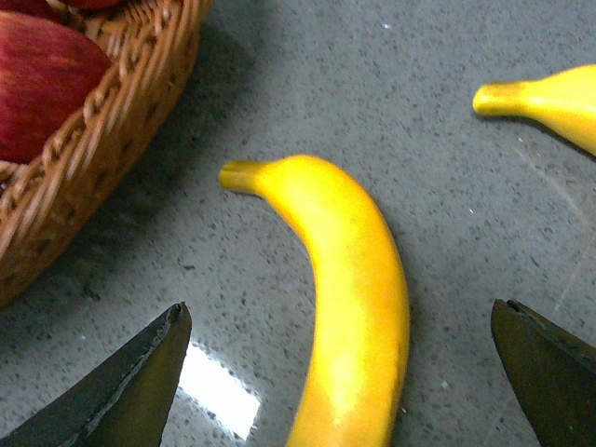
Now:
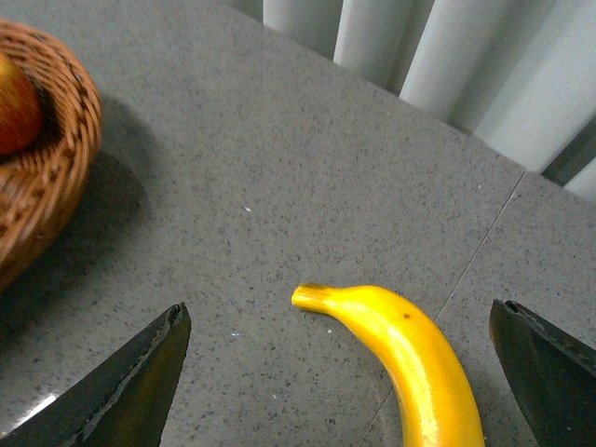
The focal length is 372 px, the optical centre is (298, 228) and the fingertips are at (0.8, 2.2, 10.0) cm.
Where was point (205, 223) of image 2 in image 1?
[342, 47]
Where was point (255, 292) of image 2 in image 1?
[421, 109]
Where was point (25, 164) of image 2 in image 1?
[134, 15]
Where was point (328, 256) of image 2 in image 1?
[499, 61]
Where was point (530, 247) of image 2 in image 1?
out of view
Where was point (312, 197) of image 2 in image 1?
[463, 1]
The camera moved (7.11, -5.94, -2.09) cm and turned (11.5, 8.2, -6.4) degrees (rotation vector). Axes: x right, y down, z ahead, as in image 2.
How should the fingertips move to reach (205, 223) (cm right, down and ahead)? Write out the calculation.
Match in image 1: (342, 47)
Lens distortion: small
With the camera's turn undone = (342, 47) rotated by (-11.5, -8.2, 6.4) degrees = (302, 136)
Shift in x = 302 - 205 = 97 px
Pixels from centre = 302 - 298 = 4 px
Depth = (focal length * move right - pixels from centre * move ahead) / shift = (372 * 7.11 - 4 * (-2.09)) / 97 = (2644.92 - (-8.36)) / 97 = 2653.28 / 97 = 27.4 cm
Right of the camera = (x - centre x) * depth / focal length = (205 - 298) * 27.4 / 372 = -6.8 cm
Down from the camera = (y - centre y) * depth / focal length = (223 - 228) * 27.4 / 372 = -0.4 cm
From the fingertips = (right, down, depth) - fingertips = (-6.8, -0.4, 27.4) - (0.8, 2.2, 10.0) = (-7.6, -2.6, 17.4) cm
Between the fingers? no
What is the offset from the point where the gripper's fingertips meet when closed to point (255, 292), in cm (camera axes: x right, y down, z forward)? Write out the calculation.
Match in image 1: (421, 109)
Lens distortion: small
With the camera's turn undone = (421, 109) rotated by (-11.5, -8.2, 6.4) degrees = (368, 200)
Shift in x = 368 - 255 = 113 px
Pixels from centre = 368 - 298 = 70 px
Depth = (focal length * move right - pixels from centre * move ahead) / shift = (372 * 7.11 - 70 * (-2.09)) / 113 = (2644.92 - (-146.3)) / 113 = 2791.22 / 113 = 24.7 cm
Right of the camera = (x - centre x) * depth / focal length = (255 - 298) * 24.7 / 372 = -2.9 cm
Down from the camera = (y - centre y) * depth / focal length = (292 - 228) * 24.7 / 372 = 4.2 cm
From the fingertips = (right, down, depth) - fingertips = (-2.9, 4.2, 24.7) - (0.8, 2.2, 10.0) = (-3.7, 2.0, 14.7) cm
Between the fingers? no
